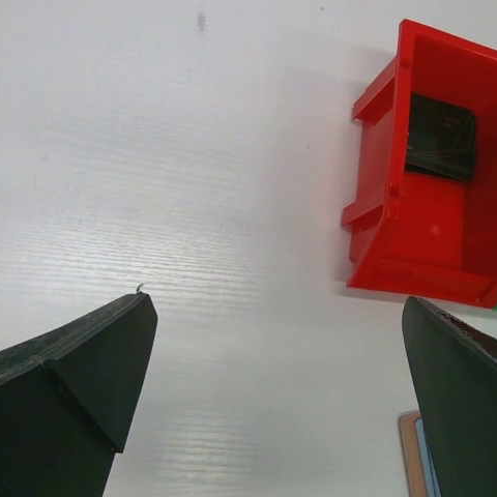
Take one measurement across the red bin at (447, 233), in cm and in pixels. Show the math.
True size ≈ 18.3 cm
Edge pixels: (436, 297), (462, 39)
Size in pixels = √((462 − 436)² + (297 − 39)²) = 259 px
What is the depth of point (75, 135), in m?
0.302
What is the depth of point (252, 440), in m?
0.305
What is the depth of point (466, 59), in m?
0.319
